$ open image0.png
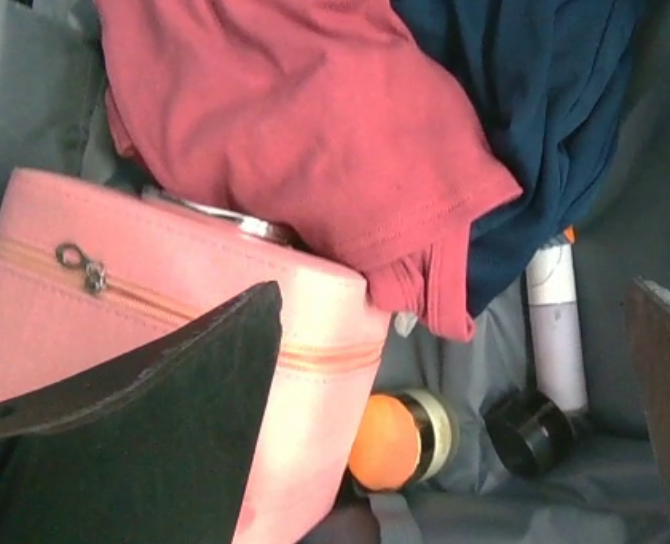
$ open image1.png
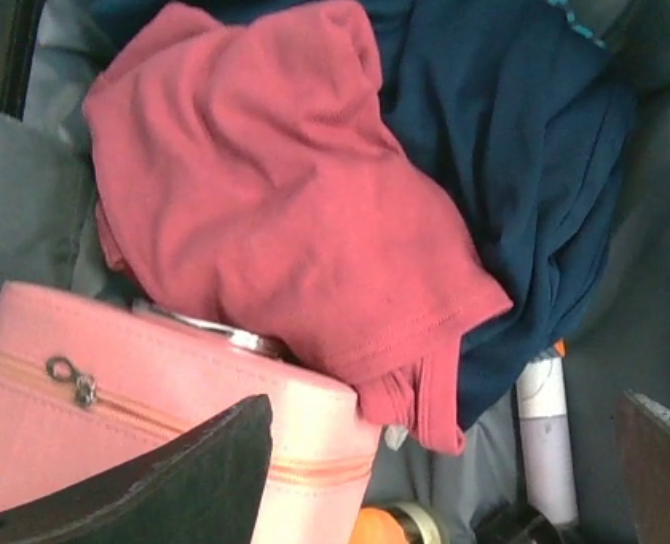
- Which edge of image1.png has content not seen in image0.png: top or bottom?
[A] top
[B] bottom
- [A] top
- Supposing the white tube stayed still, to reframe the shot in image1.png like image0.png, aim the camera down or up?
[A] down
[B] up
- [A] down
